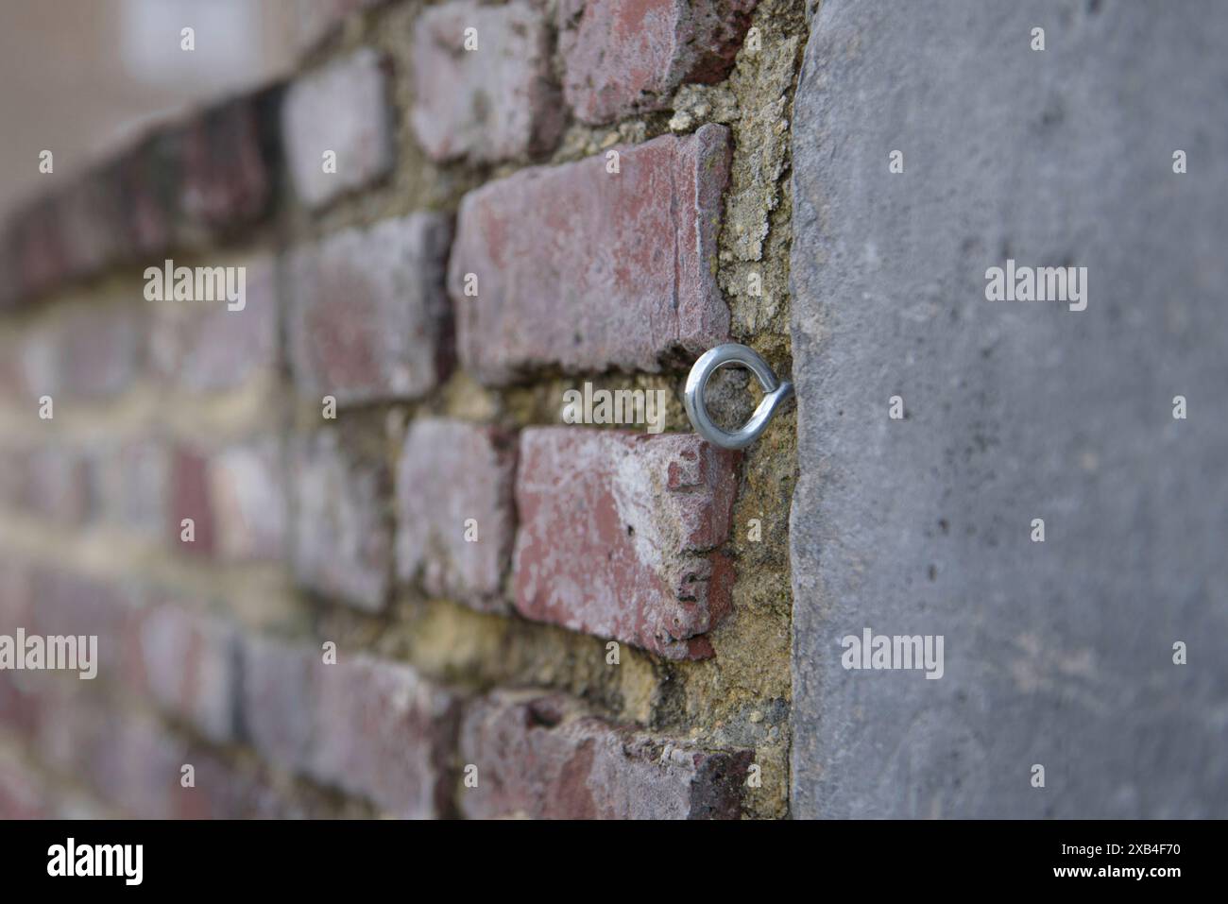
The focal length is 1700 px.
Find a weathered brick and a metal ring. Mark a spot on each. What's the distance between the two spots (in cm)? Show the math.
Weathered brick: pixel (588, 765), depth ~ 63.0 cm
Metal ring: pixel (760, 412), depth ~ 58.6 cm
Difference in the image plane ~ 14.4 cm
Depth difference = 63.0 - 58.6 = 4.4 cm
Straight-line distance = sqrt(difference in the image plane**2 + depth difference**2) = sqrt(14.4**2 + 4.4**2) = 15.1 cm
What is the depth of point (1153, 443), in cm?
48.8
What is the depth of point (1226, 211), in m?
0.478
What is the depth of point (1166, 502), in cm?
48.7
